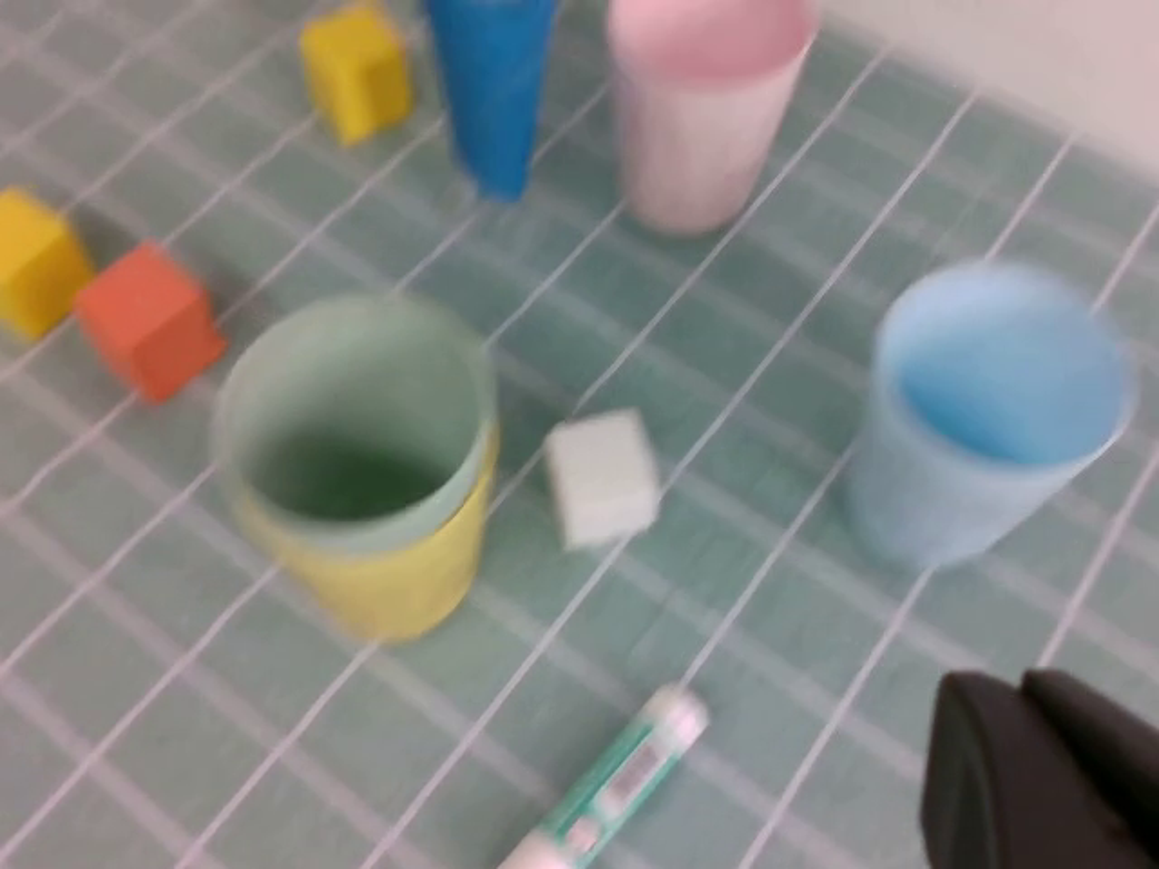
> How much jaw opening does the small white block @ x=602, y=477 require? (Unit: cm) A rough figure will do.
Probably around 4 centimetres.
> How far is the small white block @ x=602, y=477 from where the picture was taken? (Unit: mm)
The small white block @ x=602, y=477 sits about 428 millimetres away.
